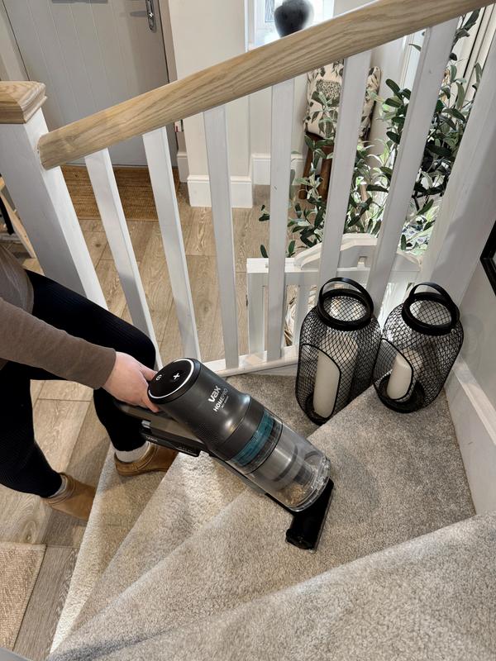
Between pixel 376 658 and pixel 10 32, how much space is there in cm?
355

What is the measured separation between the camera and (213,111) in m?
0.88

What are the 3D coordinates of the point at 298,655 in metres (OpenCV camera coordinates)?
(0.07, 0.45, 0.62)

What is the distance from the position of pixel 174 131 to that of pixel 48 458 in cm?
230

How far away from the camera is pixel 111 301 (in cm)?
229

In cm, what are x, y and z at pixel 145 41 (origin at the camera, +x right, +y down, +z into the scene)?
(-63, -178, 279)

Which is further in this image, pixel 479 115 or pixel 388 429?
pixel 388 429

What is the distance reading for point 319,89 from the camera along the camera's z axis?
8.23 ft

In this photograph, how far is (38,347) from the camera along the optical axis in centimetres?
80

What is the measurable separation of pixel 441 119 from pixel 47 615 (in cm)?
180

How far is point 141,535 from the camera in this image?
3.61ft

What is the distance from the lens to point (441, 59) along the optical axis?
0.80 m

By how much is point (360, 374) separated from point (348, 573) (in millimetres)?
632

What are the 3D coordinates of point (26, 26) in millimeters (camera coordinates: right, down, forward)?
(-1350, -1855, 2762)

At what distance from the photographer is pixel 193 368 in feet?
2.51

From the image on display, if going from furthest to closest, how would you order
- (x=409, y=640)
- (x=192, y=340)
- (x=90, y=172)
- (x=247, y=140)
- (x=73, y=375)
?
(x=247, y=140) > (x=192, y=340) > (x=90, y=172) > (x=73, y=375) > (x=409, y=640)

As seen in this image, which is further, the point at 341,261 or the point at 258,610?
the point at 341,261

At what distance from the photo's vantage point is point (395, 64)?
2.18m

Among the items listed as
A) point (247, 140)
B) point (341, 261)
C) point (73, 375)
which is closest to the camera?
point (73, 375)

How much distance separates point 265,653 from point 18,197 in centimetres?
101

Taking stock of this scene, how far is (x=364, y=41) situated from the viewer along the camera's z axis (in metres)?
0.77

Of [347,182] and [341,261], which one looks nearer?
[347,182]

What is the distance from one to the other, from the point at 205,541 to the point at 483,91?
3.43ft
